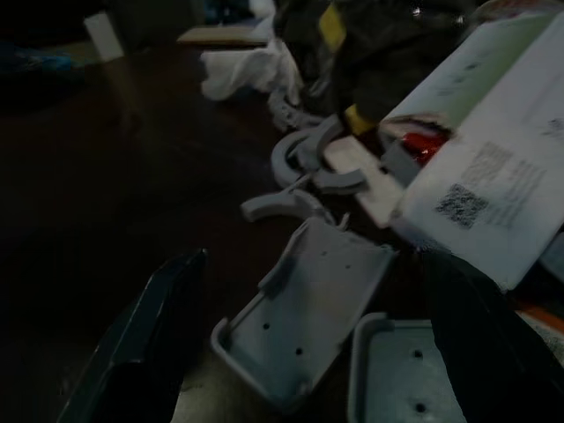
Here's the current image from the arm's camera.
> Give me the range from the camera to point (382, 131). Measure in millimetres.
206
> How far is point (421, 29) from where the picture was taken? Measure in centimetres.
24.9
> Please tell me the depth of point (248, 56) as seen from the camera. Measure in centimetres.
30.8
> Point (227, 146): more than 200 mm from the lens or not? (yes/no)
yes
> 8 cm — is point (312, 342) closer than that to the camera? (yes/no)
no
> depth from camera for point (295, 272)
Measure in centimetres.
16.8
